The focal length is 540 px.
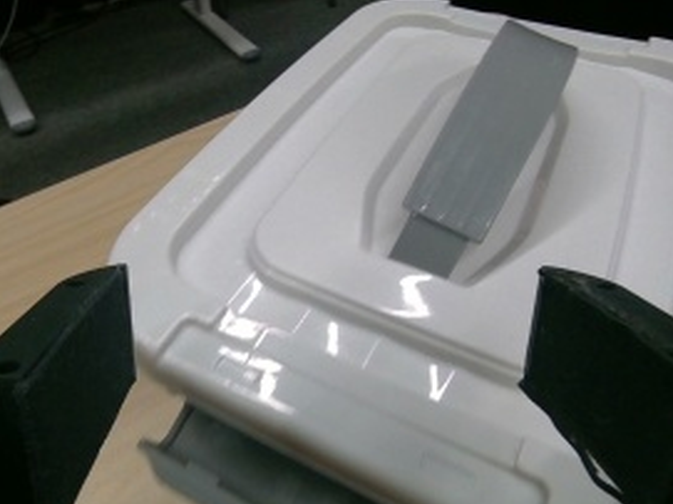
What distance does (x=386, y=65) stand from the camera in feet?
0.793

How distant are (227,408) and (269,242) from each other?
0.057 metres

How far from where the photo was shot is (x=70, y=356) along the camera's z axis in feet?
0.223

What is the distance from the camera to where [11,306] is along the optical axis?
30.0cm

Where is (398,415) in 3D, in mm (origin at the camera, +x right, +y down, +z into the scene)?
(14, 38, 125)

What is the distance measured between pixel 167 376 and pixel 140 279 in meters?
0.032

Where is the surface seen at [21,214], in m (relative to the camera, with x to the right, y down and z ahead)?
(-0.218, -0.026, 0.354)

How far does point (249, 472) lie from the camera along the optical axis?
143mm

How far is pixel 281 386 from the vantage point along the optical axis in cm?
12.8

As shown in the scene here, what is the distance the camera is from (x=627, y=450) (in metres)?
0.076

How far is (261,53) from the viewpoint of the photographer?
1.861 metres

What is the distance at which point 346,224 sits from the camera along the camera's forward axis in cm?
17.3

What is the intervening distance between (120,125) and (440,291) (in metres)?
1.572

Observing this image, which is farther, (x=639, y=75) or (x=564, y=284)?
(x=639, y=75)

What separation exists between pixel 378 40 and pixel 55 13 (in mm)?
2204

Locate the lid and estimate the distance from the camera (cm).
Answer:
(455, 309), 15.5 cm

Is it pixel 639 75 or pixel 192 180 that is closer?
pixel 192 180

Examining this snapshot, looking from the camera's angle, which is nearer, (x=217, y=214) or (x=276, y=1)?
(x=217, y=214)
